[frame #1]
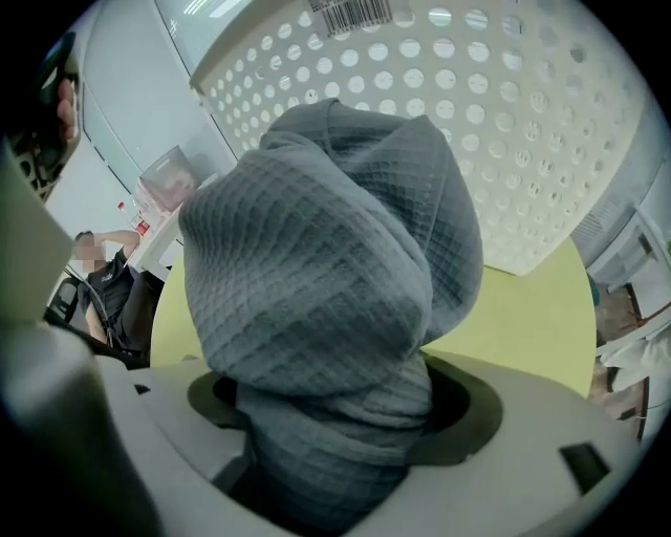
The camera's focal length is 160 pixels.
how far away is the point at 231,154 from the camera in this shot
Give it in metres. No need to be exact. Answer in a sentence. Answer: The distance from the camera to the point at 231,154 is 0.55 m.
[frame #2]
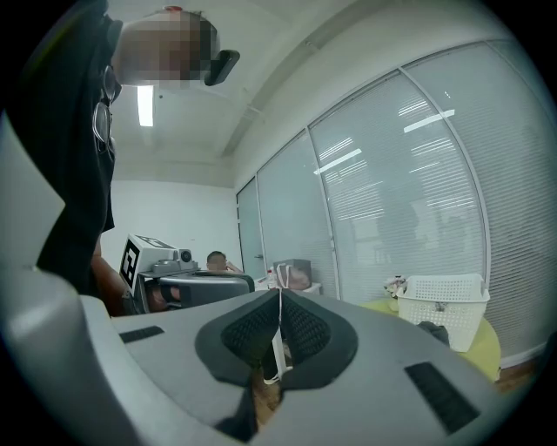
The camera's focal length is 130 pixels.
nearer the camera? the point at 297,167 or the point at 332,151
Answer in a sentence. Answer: Of the two, the point at 297,167 and the point at 332,151, the one nearest the camera is the point at 332,151.
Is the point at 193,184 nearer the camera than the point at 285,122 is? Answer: No
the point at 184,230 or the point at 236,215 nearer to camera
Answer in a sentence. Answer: Of the point at 236,215 and the point at 184,230, the one nearer the lens is the point at 184,230.
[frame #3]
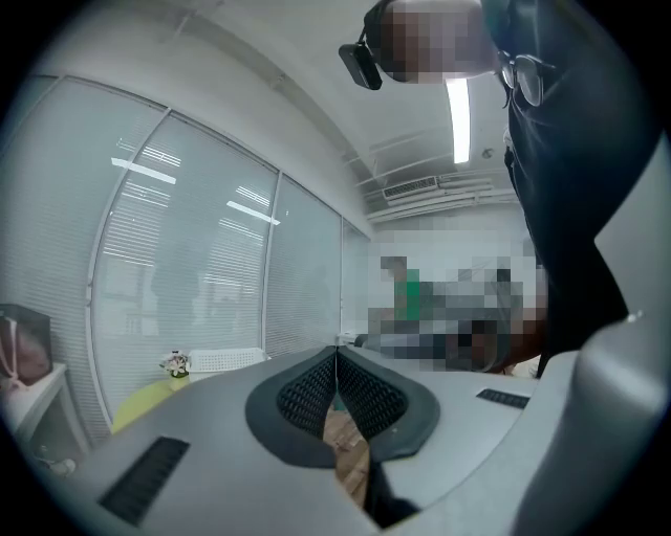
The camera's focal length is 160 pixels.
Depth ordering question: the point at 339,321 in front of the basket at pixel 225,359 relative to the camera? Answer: No
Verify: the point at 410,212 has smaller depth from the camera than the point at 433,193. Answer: No
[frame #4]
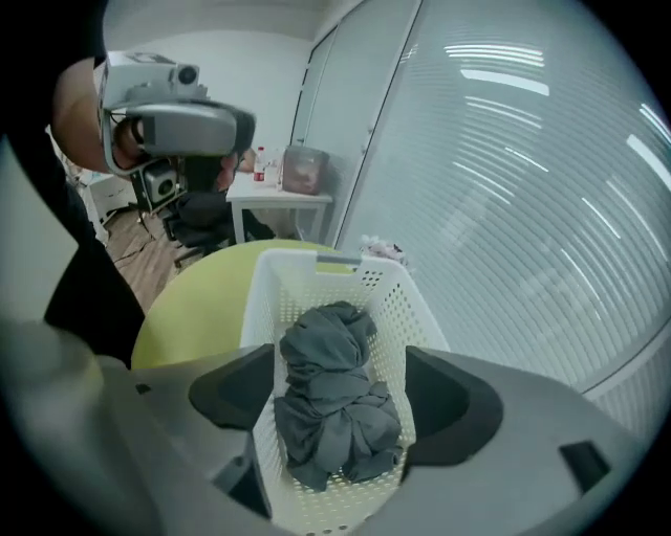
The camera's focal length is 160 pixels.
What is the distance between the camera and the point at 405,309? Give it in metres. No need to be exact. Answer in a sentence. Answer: The point at 405,309 is at a depth of 0.27 m.
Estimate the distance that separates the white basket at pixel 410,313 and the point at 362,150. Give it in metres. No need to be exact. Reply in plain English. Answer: Straight-line distance, the white basket at pixel 410,313 to the point at 362,150: 0.73 m.
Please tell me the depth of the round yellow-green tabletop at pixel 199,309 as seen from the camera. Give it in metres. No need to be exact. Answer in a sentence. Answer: Along the camera's viewing axis, the round yellow-green tabletop at pixel 199,309 is 0.30 m out.
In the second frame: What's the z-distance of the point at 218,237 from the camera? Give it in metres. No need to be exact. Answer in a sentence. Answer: From the lens, the point at 218,237 is about 2.37 m away.
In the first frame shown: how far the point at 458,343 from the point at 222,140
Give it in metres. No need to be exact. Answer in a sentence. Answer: Measured in 3D, the distance from the point at 458,343 to the point at 222,140 is 1.13 m.
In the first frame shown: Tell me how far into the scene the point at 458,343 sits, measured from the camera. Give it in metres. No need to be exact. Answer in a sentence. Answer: Measured from the camera, the point at 458,343 is 0.34 m away.
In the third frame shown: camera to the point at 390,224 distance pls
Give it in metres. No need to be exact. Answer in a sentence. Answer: The depth at the point at 390,224 is 2.82 m.
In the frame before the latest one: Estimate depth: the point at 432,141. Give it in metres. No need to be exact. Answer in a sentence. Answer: Looking through the camera, the point at 432,141 is about 1.68 m away.
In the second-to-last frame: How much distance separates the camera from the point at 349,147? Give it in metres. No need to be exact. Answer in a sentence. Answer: The camera sees the point at 349,147 at a depth of 2.05 m.
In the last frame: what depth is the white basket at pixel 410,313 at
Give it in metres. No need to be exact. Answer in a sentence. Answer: The image puts the white basket at pixel 410,313 at a depth of 0.25 m.
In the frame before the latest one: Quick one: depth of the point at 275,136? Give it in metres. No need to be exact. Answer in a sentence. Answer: The distance between the camera and the point at 275,136 comes out to 1.23 m.
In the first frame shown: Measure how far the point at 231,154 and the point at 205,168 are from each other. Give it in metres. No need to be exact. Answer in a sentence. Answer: The segment joining the point at 231,154 and the point at 205,168 has a length of 0.24 m.
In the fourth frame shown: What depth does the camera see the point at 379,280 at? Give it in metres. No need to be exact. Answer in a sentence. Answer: The depth at the point at 379,280 is 0.31 m.
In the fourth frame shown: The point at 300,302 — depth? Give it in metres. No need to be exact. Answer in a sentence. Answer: From where the picture was taken, the point at 300,302 is about 0.30 m away.
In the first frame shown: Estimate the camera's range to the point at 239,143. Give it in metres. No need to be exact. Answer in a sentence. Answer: The distance between the camera and the point at 239,143 comes out to 0.52 m.
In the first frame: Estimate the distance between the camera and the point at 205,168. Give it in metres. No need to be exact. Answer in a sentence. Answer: The distance between the camera and the point at 205,168 comes out to 0.62 m.
